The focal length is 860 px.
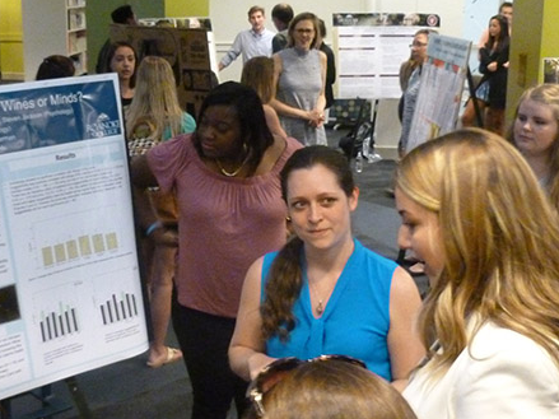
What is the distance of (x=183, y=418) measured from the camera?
3.89 metres

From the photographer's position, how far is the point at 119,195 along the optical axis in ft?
8.02

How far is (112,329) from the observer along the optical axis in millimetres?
2460

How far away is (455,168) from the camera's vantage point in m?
1.44

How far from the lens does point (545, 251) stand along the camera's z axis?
1.43 m

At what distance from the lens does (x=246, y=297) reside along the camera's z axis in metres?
2.22

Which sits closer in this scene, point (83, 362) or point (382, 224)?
point (83, 362)

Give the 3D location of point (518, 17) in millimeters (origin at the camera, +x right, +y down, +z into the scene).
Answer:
(1579, -1272, 5779)

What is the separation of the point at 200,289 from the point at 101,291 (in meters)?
0.46

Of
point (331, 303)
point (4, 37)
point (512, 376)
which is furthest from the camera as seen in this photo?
point (4, 37)

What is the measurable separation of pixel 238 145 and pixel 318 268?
85cm

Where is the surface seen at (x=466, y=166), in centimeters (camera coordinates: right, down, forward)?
(31, -7, 144)

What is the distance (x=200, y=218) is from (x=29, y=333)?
0.77 metres

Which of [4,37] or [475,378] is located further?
[4,37]

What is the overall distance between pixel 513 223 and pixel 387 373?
2.51ft

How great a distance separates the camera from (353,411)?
95 cm

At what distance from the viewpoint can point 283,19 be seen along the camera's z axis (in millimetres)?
9214

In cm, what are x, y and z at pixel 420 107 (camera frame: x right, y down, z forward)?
(86, -62, 527)

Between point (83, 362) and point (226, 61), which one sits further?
point (226, 61)

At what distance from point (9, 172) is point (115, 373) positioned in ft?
7.85

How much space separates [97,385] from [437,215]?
124 inches

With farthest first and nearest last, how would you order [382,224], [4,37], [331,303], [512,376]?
1. [4,37]
2. [382,224]
3. [331,303]
4. [512,376]

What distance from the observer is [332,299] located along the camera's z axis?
6.86ft
